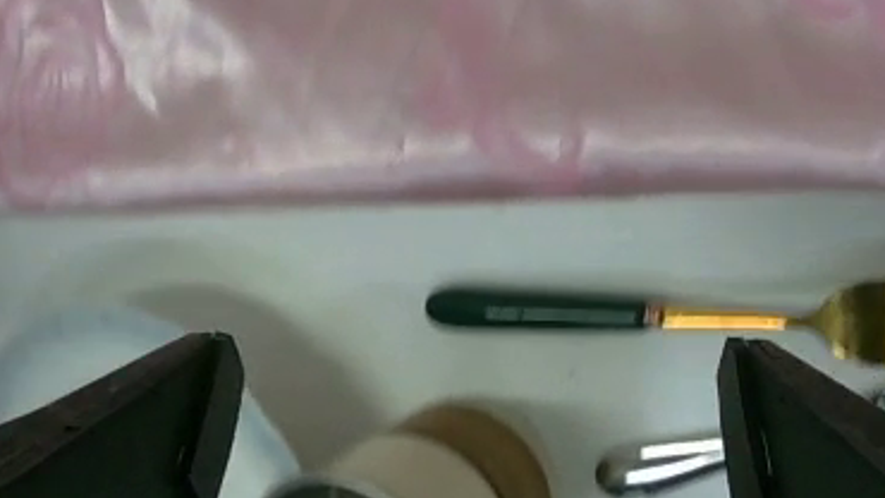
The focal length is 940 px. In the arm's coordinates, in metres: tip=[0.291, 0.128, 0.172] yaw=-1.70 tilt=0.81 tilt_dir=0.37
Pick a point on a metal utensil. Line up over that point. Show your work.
Metal utensil: pixel (881, 322)
Going straight down, the gripper lands at: (729, 217)
Error right in the picture ≈ 0.046 m
Error up in the picture ≈ -0.023 m
Picture right, in the arm's axes = (cos(yaw), sin(yaw)) = (cos(-1.70), sin(-1.70)) = (-0.129, -0.992)
Picture up, in the arm's axes = (-sin(yaw), cos(yaw)) = (0.992, -0.129)
Move = error right × picture right + error up × picture up = 0.046 × (-0.129, -0.992) + (-0.023) × (0.992, -0.129) = (-0.029, -0.043) m
Target = tip + move = (0.291, 0.128) + (-0.029, -0.043) = (0.262, 0.085) m
Length of the move = √((-0.029)² + (-0.043)²) = 0.052 m
Lined up to begin with (within 0.02 m)? 0.052 ≥ 0.02, so no
